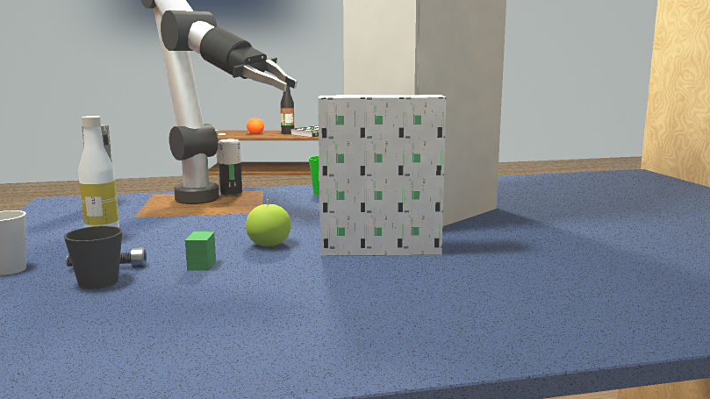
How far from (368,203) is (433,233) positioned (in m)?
0.123

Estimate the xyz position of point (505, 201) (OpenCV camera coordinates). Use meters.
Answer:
(0.352, 0.004, 1.459)

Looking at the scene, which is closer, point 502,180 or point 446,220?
point 446,220

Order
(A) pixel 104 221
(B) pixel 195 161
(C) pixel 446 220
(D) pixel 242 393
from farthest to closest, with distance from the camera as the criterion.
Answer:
(B) pixel 195 161 → (C) pixel 446 220 → (A) pixel 104 221 → (D) pixel 242 393

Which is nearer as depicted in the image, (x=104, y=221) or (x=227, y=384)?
(x=227, y=384)

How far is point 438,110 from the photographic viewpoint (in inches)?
40.01

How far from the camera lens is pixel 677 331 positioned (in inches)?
30.60

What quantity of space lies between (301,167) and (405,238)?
1.772m

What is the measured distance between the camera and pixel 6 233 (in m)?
0.968

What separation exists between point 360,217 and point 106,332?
17.48 inches

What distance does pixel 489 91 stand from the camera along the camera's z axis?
1.296 m

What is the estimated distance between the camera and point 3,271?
984 millimetres

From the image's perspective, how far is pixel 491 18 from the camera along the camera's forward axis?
1.259 m

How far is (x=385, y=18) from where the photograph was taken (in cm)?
114.5

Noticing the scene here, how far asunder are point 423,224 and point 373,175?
11.9 cm

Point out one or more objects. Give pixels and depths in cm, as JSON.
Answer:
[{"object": "cup", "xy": [5, 240], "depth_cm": 97.1}, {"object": "box", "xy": [381, 174], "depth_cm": 104.0}, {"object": "can", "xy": [230, 167], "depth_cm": 149.9}]

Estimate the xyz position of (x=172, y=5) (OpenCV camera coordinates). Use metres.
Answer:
(-0.378, -0.402, 1.293)

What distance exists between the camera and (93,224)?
3.674 feet
